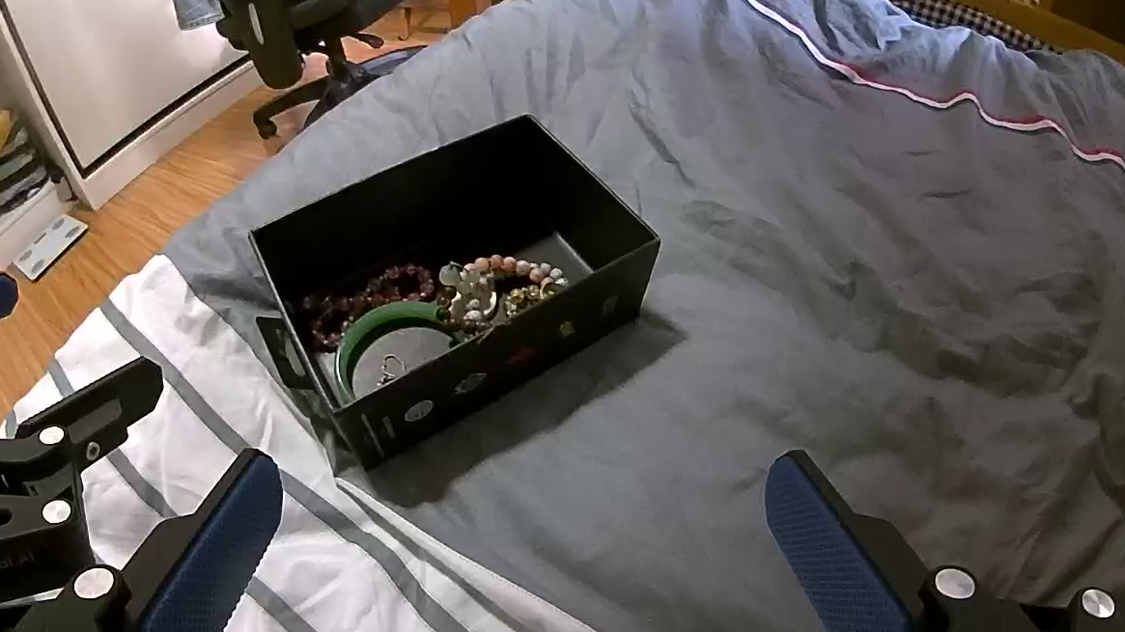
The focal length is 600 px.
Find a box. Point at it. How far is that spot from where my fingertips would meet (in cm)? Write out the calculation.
Where the fingertips would meet: at (532, 460), depth: about 12.9 cm
Box: at (502, 191), depth: about 36.1 cm
Forward = object depth - fingertip depth = 36.1 - 12.9 = 23.2 cm
Right of the fingertips: about -1.6 cm
Down from the fingertips: about -10.0 cm
Distance = sqrt(forward^2 + right^2 + down^2) = sqrt(23.2^2 + (-1.6)^2 + (-10.0)^2) = 25.3 cm
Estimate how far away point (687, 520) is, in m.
0.237
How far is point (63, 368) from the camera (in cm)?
27.1
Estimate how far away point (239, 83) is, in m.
1.929
